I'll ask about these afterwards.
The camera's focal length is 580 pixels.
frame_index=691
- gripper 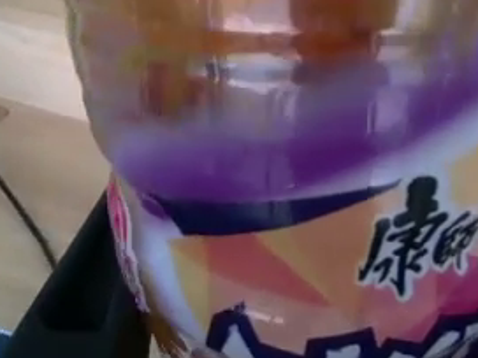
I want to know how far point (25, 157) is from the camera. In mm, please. 495
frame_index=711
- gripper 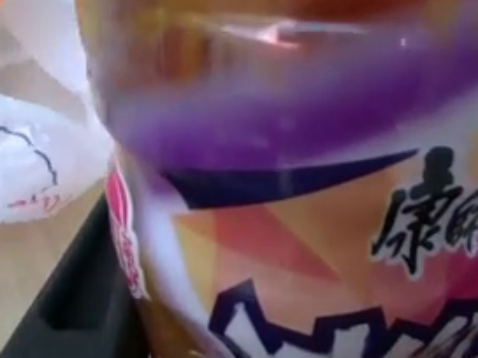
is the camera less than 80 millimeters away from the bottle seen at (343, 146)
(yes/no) Yes.
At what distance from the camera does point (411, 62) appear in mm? 55
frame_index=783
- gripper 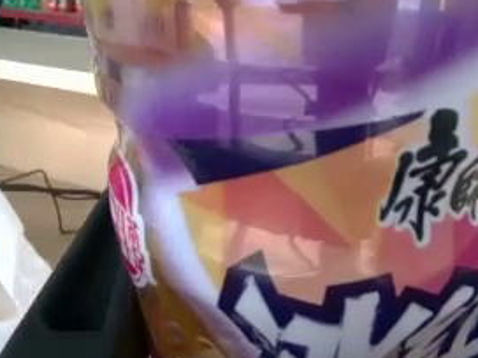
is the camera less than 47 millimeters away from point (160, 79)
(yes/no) No.
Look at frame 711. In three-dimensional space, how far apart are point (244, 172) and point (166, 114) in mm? 11
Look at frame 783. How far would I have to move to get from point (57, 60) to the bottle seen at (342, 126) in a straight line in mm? 549
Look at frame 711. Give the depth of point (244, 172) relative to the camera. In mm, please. 62
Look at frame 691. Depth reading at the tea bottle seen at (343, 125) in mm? 58
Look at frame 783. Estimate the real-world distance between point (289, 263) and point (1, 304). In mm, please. 404
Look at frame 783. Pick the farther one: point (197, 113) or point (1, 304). point (1, 304)
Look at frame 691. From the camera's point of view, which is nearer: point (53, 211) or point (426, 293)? point (426, 293)
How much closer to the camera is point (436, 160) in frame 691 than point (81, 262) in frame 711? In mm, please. 29
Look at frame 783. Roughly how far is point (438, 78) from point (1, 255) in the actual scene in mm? 340
